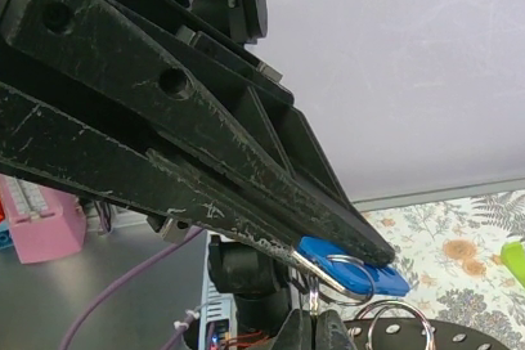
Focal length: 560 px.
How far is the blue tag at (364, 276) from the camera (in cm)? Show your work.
Actual size ≈ 3.4 cm
Opposite edges: (298, 248), (404, 294)
Size in pixels = √((404 - 298)² + (294 - 248)²) = 116 px
Distance from the camera = focal length · actual size / size in pixels = 560 · 3.4 / 116 = 16.4 cm
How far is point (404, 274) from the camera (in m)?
0.748
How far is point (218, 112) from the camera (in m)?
0.157
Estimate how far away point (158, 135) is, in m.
0.162
